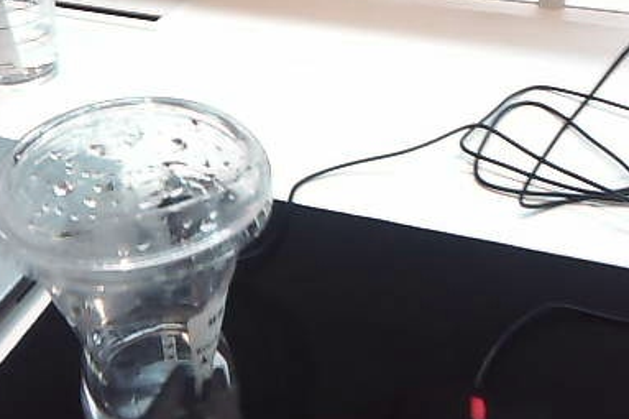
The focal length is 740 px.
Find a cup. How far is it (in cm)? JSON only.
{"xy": [125, 202], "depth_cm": 22.9}
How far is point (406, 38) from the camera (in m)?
0.613
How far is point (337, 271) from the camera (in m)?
0.376
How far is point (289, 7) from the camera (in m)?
0.674
